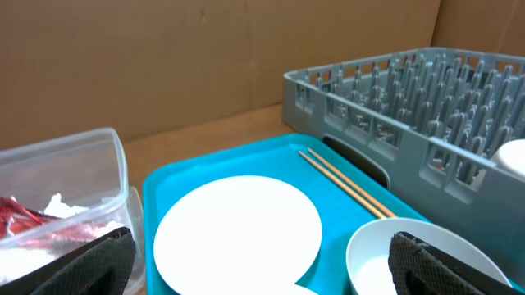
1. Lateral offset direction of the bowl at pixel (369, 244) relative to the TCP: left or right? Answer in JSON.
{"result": "right"}
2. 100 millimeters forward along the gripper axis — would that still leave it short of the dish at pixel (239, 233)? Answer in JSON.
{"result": true}
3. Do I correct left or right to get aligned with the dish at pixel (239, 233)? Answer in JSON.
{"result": "left"}
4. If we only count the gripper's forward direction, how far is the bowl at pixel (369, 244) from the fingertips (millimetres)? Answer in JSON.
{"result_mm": 126}
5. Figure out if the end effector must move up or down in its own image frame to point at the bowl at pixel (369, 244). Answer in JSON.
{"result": "down"}
